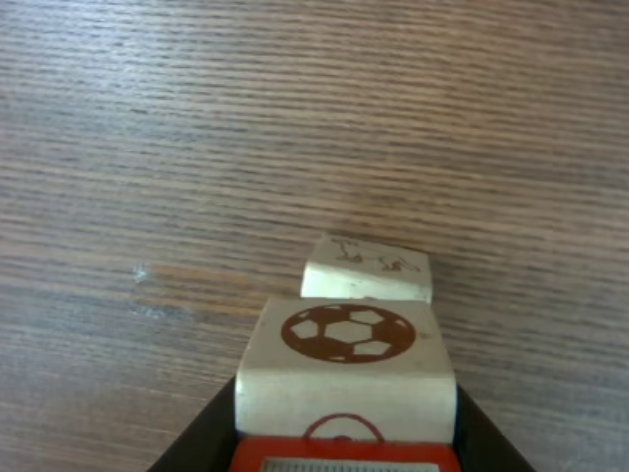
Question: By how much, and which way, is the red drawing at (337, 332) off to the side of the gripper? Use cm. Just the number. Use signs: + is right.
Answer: -0.1

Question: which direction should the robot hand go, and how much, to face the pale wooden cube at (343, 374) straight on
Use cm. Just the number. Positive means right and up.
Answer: [+0.0, +1.9]

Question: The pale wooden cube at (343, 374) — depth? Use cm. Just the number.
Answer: 7.5

